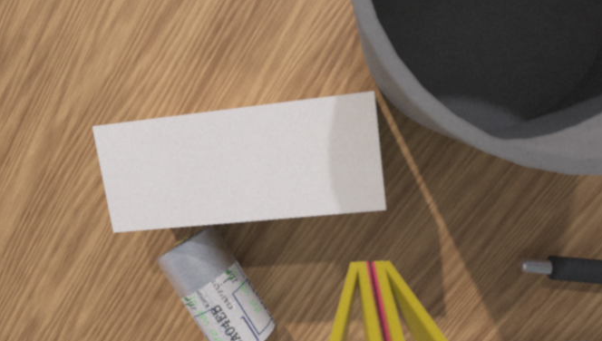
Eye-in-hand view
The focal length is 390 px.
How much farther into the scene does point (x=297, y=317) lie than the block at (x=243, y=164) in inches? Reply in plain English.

1.6 inches behind.

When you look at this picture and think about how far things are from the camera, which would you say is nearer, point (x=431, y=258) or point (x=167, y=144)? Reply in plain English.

Closer: point (x=167, y=144)

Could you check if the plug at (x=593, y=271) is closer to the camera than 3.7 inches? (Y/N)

N

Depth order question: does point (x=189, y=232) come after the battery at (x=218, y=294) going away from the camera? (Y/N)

Y

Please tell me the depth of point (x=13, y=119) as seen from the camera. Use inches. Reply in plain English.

Somewhere near 7.3 inches.

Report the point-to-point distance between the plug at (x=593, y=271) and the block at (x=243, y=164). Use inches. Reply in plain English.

About 5.3 inches, straight-line.

